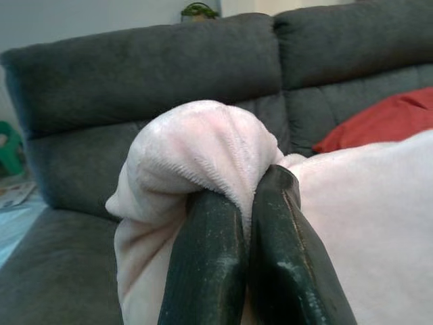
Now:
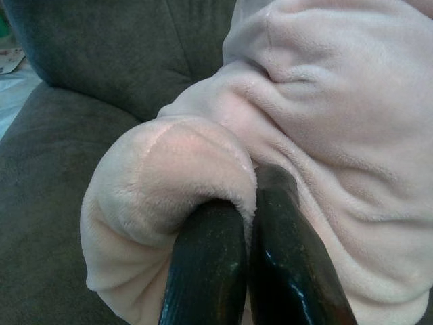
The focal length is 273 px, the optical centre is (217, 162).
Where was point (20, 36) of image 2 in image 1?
[36, 175]
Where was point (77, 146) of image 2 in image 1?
[71, 254]
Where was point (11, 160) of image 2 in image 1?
[15, 271]
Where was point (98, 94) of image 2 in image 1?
[91, 210]
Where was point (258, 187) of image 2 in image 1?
on the gripper
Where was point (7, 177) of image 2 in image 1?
[10, 285]
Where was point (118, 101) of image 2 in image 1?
[107, 214]
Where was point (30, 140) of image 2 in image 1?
[33, 253]
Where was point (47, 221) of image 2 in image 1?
[40, 317]
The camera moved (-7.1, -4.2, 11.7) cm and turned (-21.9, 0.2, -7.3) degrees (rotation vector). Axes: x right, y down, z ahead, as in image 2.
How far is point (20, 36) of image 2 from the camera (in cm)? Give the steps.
In image 1: (36, 175)
Lens distortion: small
With the camera's turn undone = (36, 175) rotated by (21.9, -0.2, 7.3) degrees = (28, 41)
Shift in x = 28 - 20 = 8 px, too small to triangulate
Depth ≈ 44.7 cm
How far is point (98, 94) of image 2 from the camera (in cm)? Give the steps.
In image 1: (91, 210)
Lens distortion: small
With the camera's turn undone = (91, 210) rotated by (21.9, -0.2, 7.3) degrees = (89, 88)
Shift in x = 89 - 98 = -9 px, too small to triangulate
Depth ≈ 48.9 cm
